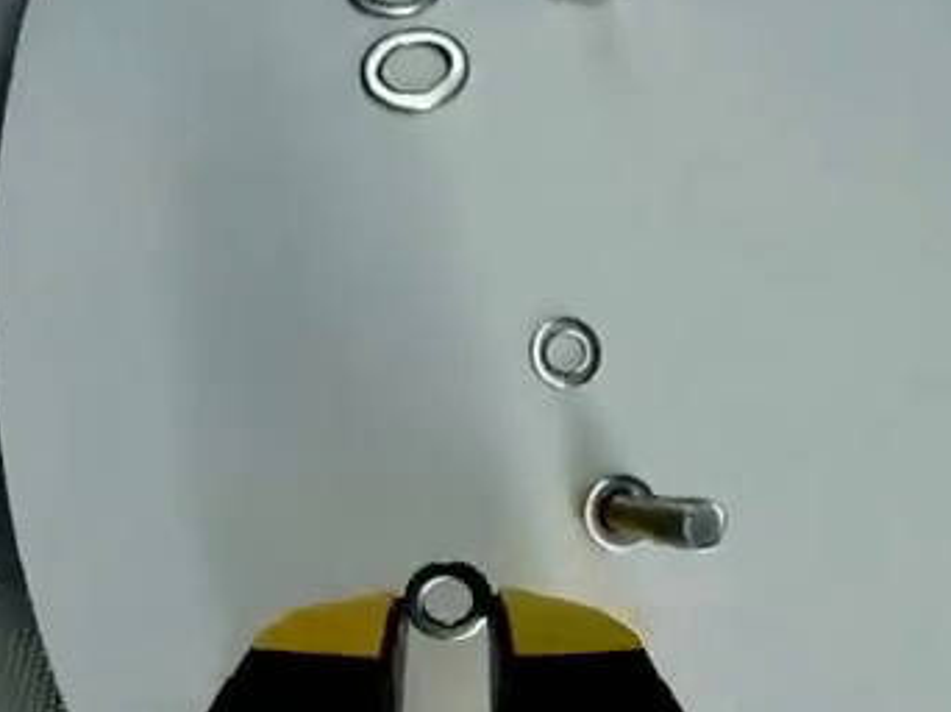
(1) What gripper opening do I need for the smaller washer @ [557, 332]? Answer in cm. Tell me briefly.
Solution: roughly 2.1 centimeters
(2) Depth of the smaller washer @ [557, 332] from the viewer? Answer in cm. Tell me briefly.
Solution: It's 16.2 centimeters away.
